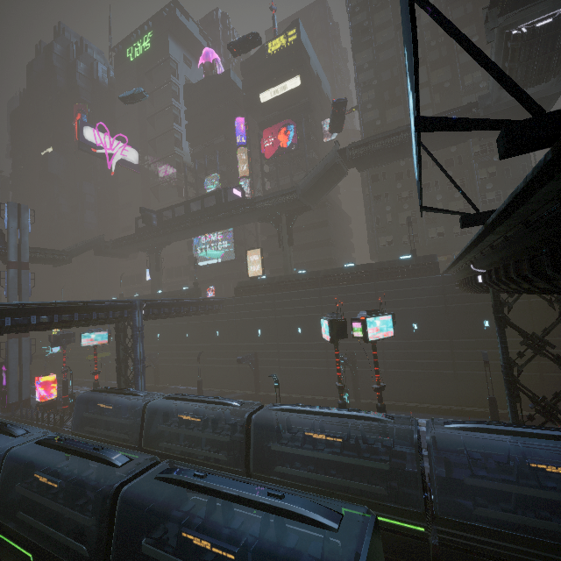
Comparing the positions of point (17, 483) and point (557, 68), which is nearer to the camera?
point (17, 483)

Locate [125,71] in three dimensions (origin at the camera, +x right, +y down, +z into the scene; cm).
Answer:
(-4126, -5576, 7481)

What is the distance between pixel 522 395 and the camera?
23359 millimetres

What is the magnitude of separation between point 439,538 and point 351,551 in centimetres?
457

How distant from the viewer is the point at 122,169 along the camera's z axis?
241 ft

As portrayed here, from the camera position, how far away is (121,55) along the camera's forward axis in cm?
7550

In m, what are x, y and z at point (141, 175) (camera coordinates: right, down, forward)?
(-34.55, -26.05, 69.75)

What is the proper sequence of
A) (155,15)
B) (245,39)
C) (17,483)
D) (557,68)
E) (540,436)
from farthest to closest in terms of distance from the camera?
(155,15)
(245,39)
(557,68)
(17,483)
(540,436)

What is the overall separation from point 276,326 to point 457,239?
25236 mm

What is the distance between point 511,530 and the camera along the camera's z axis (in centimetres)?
962

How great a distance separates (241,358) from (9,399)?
30298 millimetres

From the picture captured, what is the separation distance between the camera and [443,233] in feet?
115

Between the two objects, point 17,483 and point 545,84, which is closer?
point 17,483

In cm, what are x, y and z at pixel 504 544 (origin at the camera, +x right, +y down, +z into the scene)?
(768, 907, 962)

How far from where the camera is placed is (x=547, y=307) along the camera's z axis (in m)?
22.7

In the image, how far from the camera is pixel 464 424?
443 inches

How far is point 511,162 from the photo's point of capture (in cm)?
3322

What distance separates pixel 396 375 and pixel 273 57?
54019 mm

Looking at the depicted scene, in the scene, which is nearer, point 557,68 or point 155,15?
point 557,68

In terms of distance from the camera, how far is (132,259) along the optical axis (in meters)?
70.2

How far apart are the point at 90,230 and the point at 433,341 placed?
83902 mm

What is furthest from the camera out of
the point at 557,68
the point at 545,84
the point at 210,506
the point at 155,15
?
the point at 155,15

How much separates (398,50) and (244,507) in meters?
54.0
